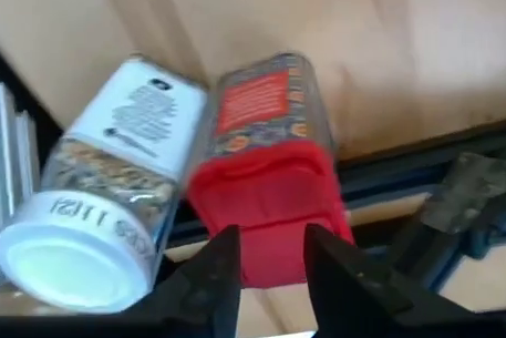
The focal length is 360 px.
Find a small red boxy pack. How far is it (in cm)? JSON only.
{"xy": [262, 187], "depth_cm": 11.9}
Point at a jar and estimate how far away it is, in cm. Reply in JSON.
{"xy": [75, 274], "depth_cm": 12.1}
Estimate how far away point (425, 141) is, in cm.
18.5
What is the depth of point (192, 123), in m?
0.16
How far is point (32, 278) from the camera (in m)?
0.12
